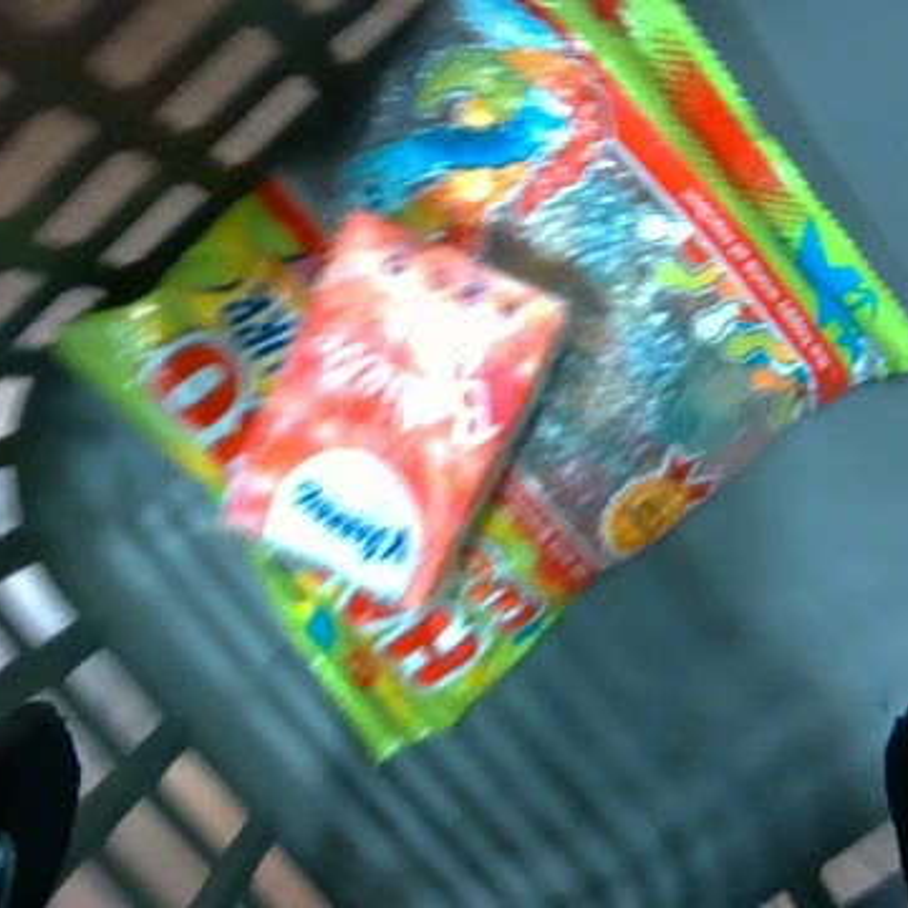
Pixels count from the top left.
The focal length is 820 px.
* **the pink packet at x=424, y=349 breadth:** 5.2 centimeters
